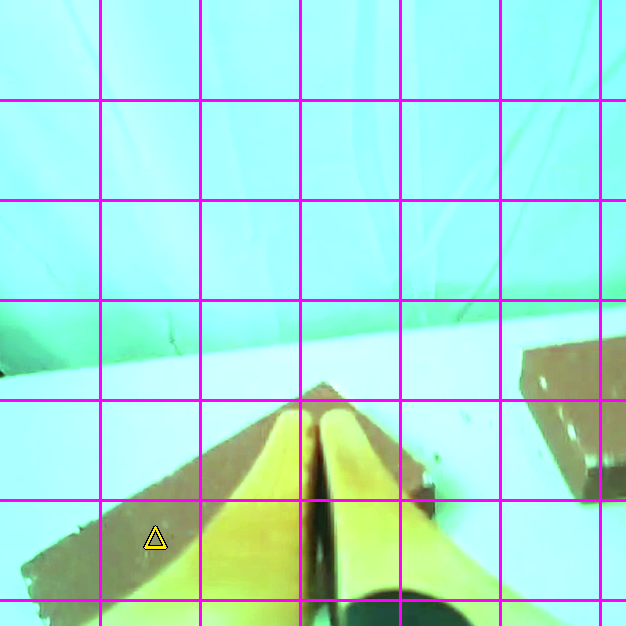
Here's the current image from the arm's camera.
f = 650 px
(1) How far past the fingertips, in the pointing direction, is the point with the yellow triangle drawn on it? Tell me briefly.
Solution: Around 9.0 in to go.
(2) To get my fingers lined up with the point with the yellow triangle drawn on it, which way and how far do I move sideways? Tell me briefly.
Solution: Close to 3.9 in to the left.
